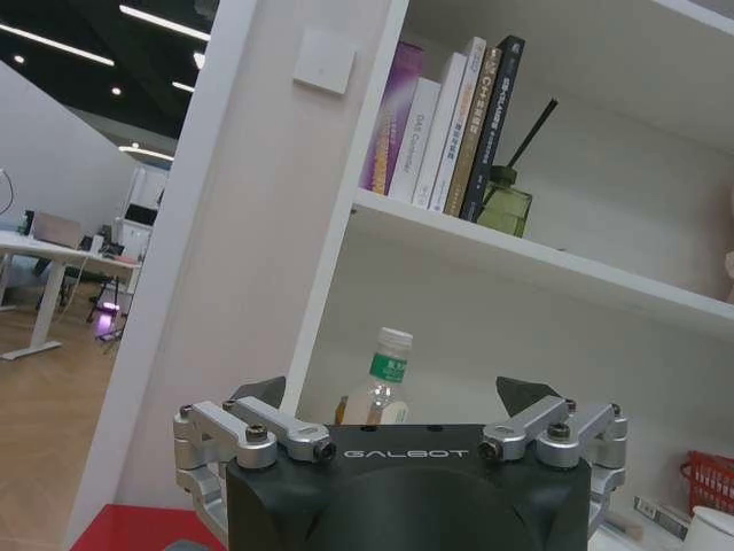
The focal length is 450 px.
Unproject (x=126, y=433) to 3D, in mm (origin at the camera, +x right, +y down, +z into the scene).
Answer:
(-364, 228, 679)

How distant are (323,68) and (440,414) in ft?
1.969

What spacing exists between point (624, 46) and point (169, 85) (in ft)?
19.954

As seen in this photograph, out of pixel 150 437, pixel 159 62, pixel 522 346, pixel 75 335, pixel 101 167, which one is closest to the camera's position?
pixel 150 437

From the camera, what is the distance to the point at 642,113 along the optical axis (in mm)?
780

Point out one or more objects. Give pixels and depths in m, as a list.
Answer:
- small bottle (383, 385): 0.518 m

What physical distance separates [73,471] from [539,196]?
2.014 metres

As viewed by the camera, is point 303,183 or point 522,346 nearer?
point 303,183

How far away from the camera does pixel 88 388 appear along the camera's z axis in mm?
2726

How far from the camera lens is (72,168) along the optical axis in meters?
5.235

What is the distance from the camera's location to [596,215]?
0.801 m

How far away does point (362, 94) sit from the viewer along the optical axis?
739 mm

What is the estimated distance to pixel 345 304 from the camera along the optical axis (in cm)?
73.2

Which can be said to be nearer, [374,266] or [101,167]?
[374,266]

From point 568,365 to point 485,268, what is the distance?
0.247 metres

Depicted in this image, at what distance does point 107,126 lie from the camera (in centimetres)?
538.2

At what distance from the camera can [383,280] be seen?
29.13 inches

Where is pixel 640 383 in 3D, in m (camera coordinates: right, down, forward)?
(0.497, 0.186, 0.820)
